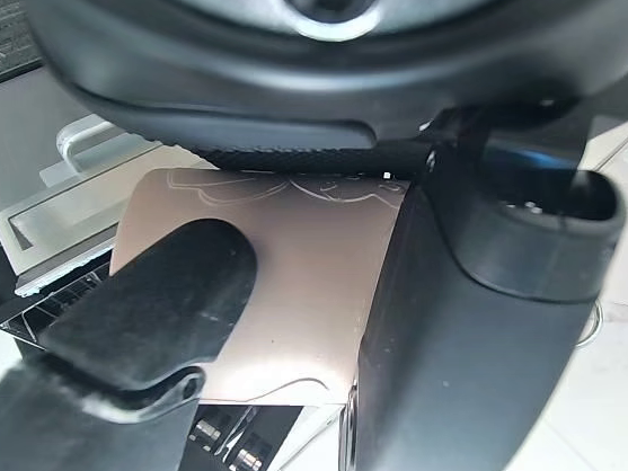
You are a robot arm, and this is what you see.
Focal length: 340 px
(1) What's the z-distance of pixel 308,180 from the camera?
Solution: 98 millimetres
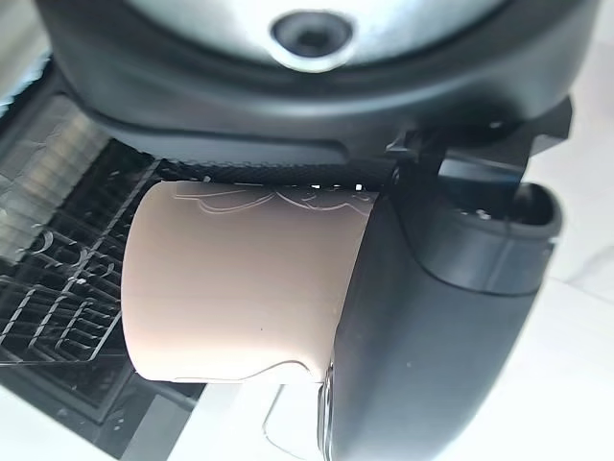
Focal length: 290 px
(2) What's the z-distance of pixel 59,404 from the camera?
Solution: 376 millimetres
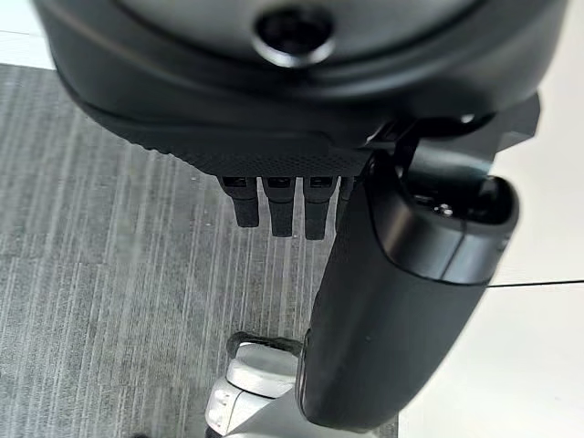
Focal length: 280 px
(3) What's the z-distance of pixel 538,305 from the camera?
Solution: 312 millimetres
